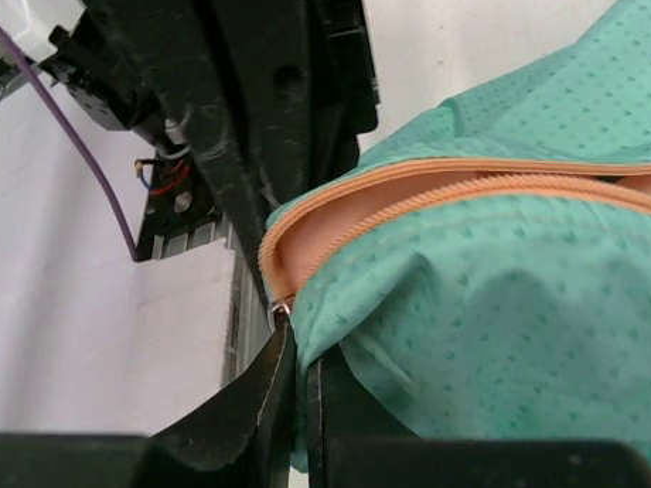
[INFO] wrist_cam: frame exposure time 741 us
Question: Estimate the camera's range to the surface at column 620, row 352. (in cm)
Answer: 15.9

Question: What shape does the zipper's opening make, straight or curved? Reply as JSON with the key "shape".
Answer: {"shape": "curved"}

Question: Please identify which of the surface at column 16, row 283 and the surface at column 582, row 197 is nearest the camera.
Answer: surface at column 582, row 197

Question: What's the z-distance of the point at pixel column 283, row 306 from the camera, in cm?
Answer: 16.0

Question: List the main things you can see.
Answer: fabric pouch, zipper, black gripper, purple cable, robot parts

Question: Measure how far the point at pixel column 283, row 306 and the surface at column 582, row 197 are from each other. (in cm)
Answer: 9.1

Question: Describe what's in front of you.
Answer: A black gripper is at a partly open teal fabric pouch with an orange zipper, with other black machinery and a purple cable over a white surface behind it.

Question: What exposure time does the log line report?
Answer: The log line reports an exposure time of 741 us.

